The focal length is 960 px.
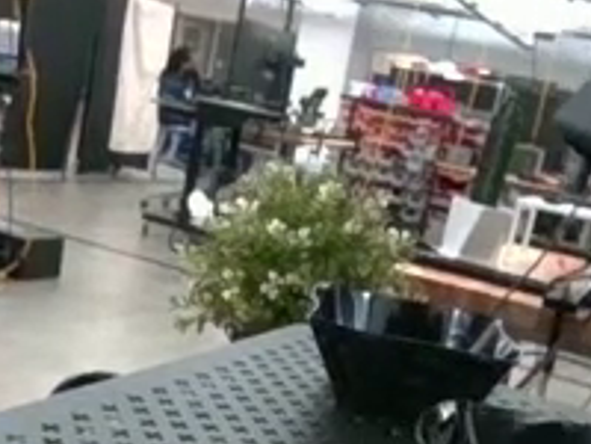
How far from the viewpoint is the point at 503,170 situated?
6.970ft

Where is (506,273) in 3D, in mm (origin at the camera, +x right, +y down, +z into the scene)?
(433, 109, 1957)

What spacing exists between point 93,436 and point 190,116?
5134 mm

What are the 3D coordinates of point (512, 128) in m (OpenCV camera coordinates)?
(0.492, -0.205, 2.198)

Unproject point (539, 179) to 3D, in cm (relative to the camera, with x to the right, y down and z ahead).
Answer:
(54.6, -9.2, 216.1)

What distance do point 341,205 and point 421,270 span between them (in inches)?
49.70

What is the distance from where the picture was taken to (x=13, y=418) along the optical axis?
0.31m

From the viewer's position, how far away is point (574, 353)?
176.6cm

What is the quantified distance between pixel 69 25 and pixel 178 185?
103.6 cm

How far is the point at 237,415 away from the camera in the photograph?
1.169 ft

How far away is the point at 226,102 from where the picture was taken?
207.62 inches

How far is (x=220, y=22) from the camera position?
5.42 meters

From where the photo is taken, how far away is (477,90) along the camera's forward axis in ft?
16.47

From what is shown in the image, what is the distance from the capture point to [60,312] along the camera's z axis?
13.907 feet

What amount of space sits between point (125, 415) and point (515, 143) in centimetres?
196.1

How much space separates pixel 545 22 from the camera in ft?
16.46
